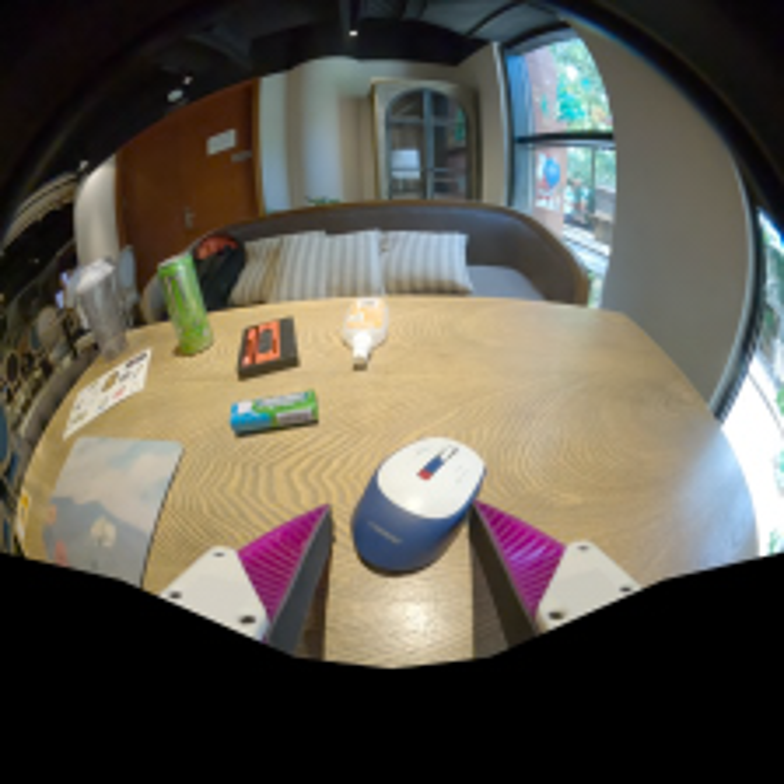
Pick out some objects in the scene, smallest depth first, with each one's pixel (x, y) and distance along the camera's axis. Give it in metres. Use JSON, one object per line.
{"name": "green can", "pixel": [176, 278], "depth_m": 0.320}
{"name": "black and orange cassette", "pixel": [267, 348], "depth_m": 0.361}
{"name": "clear plastic bottle", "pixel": [365, 323], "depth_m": 0.377}
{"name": "striped pillow", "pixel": [414, 260], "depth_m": 1.068}
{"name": "striped pillow", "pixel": [316, 264], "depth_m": 1.087}
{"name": "brown sofa", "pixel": [509, 253], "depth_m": 1.186}
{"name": "black backpack", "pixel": [222, 257], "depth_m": 1.197}
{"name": "striped pillow", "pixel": [264, 253], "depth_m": 1.224}

